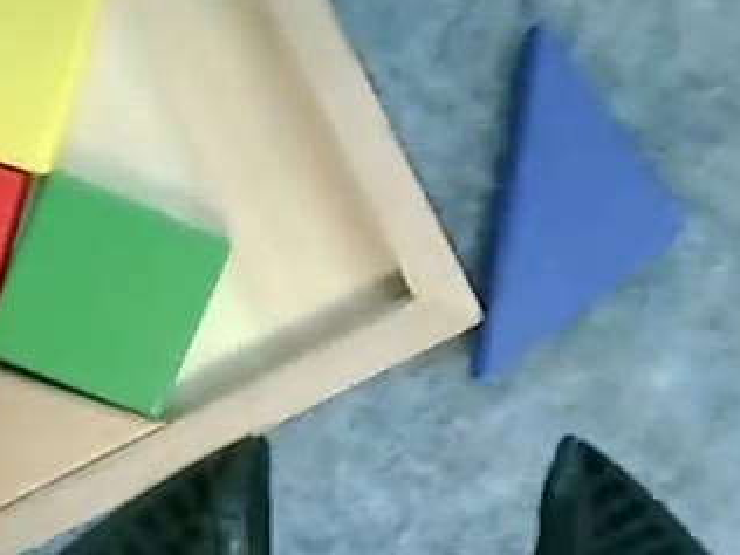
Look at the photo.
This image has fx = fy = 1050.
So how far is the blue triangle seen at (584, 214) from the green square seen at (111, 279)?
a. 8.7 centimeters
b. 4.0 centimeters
a
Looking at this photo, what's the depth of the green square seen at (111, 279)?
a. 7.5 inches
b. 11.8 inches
a
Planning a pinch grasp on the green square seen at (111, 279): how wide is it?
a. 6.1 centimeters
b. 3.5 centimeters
b
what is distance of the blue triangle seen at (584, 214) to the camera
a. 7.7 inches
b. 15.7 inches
a
